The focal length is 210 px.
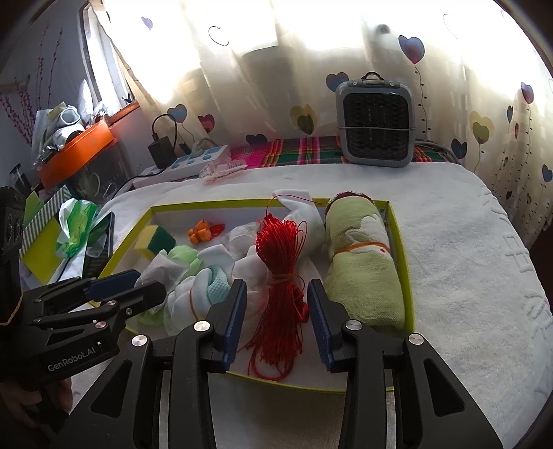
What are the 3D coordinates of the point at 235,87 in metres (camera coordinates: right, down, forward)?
(-0.076, -0.279, 0.339)

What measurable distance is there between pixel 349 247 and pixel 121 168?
69.1 cm

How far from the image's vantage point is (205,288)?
126 mm

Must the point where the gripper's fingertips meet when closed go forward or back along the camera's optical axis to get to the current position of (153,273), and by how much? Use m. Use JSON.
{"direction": "forward", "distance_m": 0.023}

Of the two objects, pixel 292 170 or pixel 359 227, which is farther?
pixel 292 170

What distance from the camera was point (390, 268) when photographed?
110mm

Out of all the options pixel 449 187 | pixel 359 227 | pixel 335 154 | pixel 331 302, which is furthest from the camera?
pixel 335 154

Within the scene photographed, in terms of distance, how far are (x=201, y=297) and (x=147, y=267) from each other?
73mm

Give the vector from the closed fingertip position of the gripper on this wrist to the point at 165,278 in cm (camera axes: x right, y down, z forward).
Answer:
(-9.1, 0.2, 2.6)

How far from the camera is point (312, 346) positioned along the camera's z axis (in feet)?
0.409

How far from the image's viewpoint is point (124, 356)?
5.3 cm

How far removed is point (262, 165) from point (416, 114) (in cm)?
35.7

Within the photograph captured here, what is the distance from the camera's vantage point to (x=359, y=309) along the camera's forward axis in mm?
96

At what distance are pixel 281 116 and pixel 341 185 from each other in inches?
9.66

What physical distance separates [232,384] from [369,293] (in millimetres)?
108

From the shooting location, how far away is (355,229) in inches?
5.30

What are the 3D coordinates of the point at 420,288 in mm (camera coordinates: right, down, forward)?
(116, 45, 137)

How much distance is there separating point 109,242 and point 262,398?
0.298 metres

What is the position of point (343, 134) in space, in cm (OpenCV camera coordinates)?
(10.1, -14.3, 27.7)

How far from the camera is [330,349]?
0.069 m

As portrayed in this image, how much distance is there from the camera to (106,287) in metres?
0.134

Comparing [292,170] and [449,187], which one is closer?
[449,187]

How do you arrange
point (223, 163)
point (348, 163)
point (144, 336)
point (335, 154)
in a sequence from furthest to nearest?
point (223, 163) > point (335, 154) > point (348, 163) > point (144, 336)

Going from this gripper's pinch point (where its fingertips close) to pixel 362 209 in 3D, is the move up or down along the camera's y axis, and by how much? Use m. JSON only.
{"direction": "up", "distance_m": 0.053}

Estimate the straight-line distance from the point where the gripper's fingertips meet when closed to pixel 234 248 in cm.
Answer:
6.1

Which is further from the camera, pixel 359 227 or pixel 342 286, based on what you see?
pixel 359 227

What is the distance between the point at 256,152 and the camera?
42.0cm
